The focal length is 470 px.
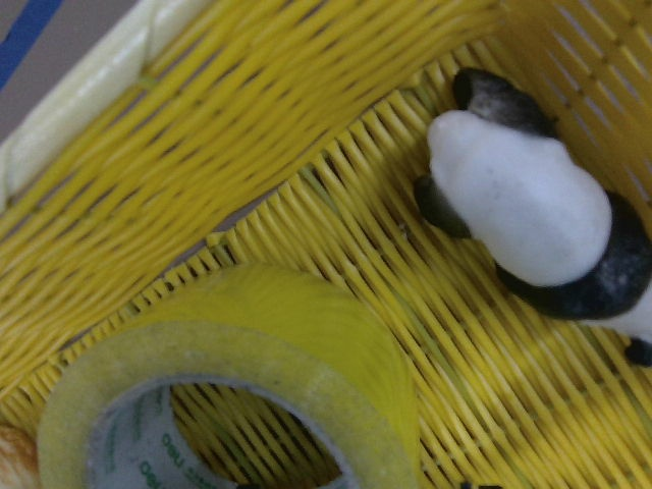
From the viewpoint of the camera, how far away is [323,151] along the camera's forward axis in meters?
0.152

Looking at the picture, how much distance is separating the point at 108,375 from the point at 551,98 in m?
0.144

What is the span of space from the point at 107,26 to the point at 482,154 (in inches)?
5.17

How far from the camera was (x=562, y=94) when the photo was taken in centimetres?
13.2

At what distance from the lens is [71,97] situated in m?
0.097

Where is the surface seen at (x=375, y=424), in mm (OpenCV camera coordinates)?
(12, 45, 115)

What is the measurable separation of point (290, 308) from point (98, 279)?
0.067 m

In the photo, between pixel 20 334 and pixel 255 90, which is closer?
pixel 255 90

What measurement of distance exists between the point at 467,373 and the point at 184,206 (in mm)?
107

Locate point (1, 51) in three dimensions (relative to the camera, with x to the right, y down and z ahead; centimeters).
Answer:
(-11.6, -6.8, 16.7)

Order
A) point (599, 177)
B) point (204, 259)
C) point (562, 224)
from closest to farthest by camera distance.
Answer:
1. point (562, 224)
2. point (599, 177)
3. point (204, 259)

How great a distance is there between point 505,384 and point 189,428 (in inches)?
4.74

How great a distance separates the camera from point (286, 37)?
0.104 metres

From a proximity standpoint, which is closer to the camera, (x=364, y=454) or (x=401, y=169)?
(x=364, y=454)

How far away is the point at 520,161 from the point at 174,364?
0.315ft

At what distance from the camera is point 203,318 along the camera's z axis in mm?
119

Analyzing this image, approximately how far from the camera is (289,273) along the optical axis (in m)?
0.155

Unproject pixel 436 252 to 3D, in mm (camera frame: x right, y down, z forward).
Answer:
(36, 3, 152)

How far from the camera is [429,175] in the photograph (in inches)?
5.26

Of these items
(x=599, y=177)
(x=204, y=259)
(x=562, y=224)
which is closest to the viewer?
(x=562, y=224)

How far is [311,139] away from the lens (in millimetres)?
145

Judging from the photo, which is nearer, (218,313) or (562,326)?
(218,313)

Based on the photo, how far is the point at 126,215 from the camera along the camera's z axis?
0.131m
